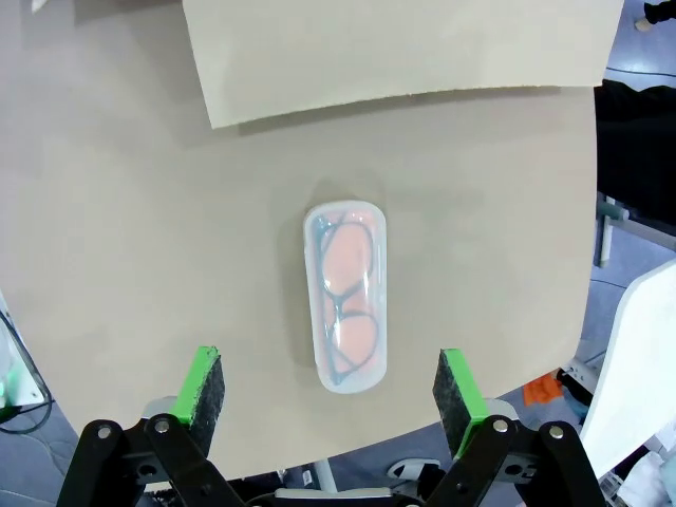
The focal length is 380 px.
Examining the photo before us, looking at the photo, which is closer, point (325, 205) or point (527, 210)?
point (325, 205)

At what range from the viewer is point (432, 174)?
299mm

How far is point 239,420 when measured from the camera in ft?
1.102

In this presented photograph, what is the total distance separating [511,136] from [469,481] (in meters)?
0.307

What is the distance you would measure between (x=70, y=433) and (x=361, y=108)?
4.963 feet

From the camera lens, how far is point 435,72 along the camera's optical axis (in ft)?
0.753

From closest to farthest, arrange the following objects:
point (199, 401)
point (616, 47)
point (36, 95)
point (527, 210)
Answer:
1. point (199, 401)
2. point (36, 95)
3. point (527, 210)
4. point (616, 47)

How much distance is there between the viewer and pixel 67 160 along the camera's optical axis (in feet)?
0.750

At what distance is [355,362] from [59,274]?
269 millimetres

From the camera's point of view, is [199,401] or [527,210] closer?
[199,401]

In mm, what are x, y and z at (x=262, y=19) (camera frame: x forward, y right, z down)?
(176, -41, -130)

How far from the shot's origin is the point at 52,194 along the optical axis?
0.765 feet

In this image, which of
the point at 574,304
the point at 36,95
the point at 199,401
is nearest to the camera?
the point at 199,401

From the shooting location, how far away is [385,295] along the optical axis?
32.5 centimetres

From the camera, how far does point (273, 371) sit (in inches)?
12.83

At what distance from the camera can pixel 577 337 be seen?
0.416 meters

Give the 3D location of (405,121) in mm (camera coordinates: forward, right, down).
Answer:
(280, 51, -107)

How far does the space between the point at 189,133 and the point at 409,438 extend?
4.914 ft

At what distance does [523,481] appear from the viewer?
3.44 inches

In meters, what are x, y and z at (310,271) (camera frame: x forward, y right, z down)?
(0.298, -0.022, 0.009)

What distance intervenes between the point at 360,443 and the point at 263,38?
0.379m

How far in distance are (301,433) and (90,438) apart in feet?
1.009

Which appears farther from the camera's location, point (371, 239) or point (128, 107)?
point (371, 239)
